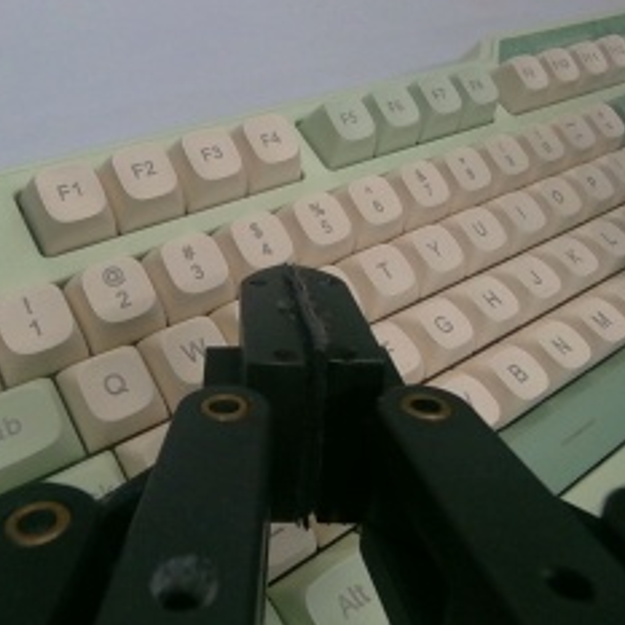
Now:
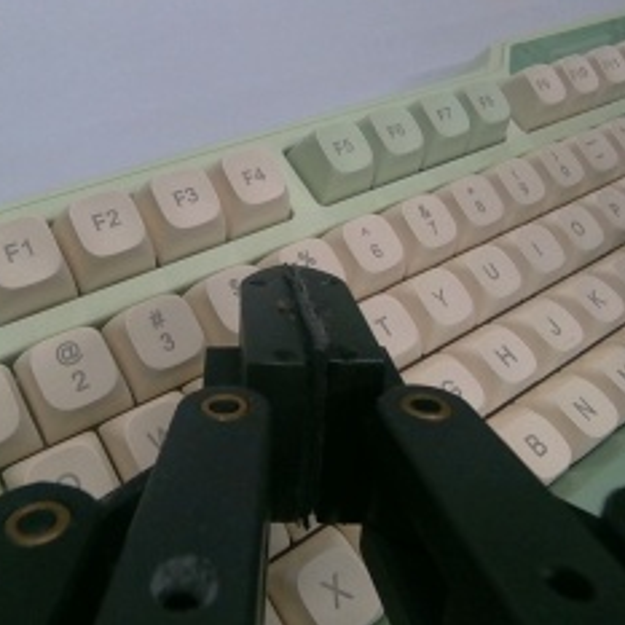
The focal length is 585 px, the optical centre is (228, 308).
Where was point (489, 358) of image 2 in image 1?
[478, 300]
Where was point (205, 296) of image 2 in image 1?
[229, 237]
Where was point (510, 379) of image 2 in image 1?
[496, 318]
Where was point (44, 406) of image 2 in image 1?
[93, 319]
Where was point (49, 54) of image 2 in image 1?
[79, 41]
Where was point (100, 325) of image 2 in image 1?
[139, 257]
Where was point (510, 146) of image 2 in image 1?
[498, 126]
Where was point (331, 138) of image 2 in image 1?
[338, 110]
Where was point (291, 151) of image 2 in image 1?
[301, 123]
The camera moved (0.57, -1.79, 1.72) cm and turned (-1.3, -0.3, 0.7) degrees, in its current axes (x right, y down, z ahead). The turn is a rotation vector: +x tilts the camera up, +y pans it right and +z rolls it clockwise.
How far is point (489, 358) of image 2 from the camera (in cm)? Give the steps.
Same point in image 1: (478, 300)
Lens distortion: small
With the camera's turn undone = (478, 300) rotated by (1.3, 0.3, -0.7) degrees = (482, 284)
Parallax in y = 284 - 358 = -74 px
Pixels from centre = 284 - 308 = -24 px
Depth = (focal length · move down - pixels from centre · move ahead) / parallax = (585 · (-1.79) - (-24) · 1.72) / (-74) = (-1047.15 - (-41.28)) / (-74) = -1005.87 / (-74) = 13.6 cm
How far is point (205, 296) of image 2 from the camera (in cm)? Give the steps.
Same point in image 1: (229, 237)
Lens distortion: small
With the camera's turn undone = (229, 237) rotated by (1.3, 0.3, -0.7) degrees = (231, 223)
Parallax in y = 223 - 296 = -73 px
Pixels from centre = 223 - 308 = -85 px
Depth = (focal length · move down - pixels from centre · move ahead) / parallax = (585 · (-1.79) - (-85) · 1.72) / (-73) = (-1047.15 - (-146.2)) / (-73) = -900.95 / (-73) = 12.3 cm
